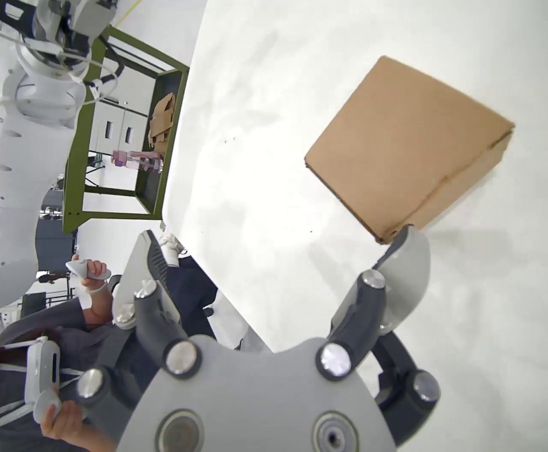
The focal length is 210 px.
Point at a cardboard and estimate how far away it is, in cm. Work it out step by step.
Pixel: (408, 145)
Opposite edges: (356, 217), (455, 89)
Apparent span = √((455 − 356)² + (217 − 89)²) = 162 px
True span ≈ 8.4 cm
Distance = focal length × true span / apparent span = 210 × 8.4 / 162 = 10.9 cm
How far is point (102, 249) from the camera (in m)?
2.934
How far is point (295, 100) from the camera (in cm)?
25.6
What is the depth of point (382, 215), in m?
0.119
